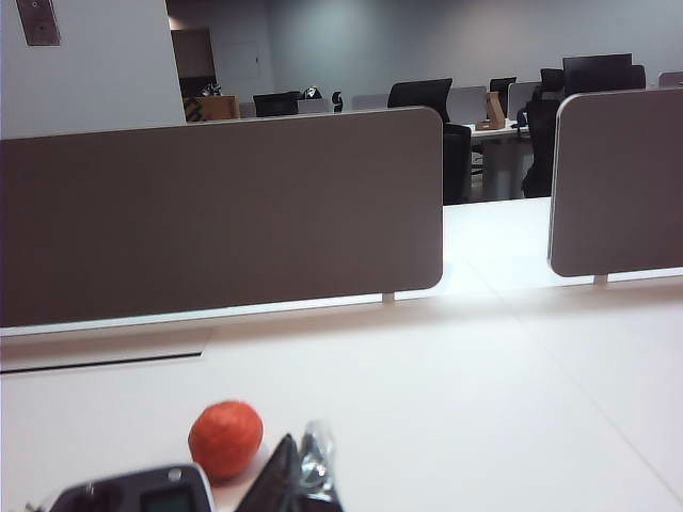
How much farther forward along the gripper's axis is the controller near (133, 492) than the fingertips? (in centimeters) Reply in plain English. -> For the fingertips to be even with the controller near (133, 492), the arm must advance 19.6 cm.
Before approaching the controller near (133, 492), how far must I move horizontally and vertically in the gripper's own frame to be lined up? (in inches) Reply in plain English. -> To center the controller near (133, 492) on the tool axis, the gripper moves 7.4 in to the left and 13.0 in down.
